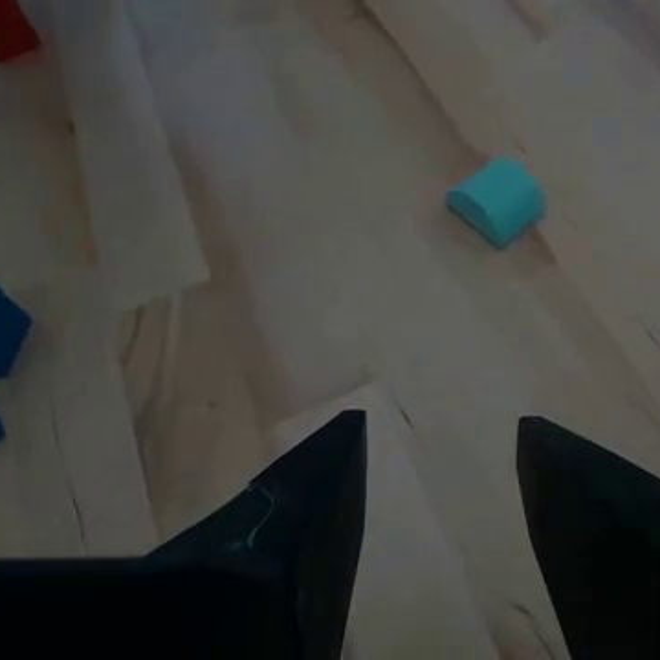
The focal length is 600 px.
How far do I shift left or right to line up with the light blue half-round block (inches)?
1.3 inches to the right
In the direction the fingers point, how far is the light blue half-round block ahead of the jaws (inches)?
6.5 inches
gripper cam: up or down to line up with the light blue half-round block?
up
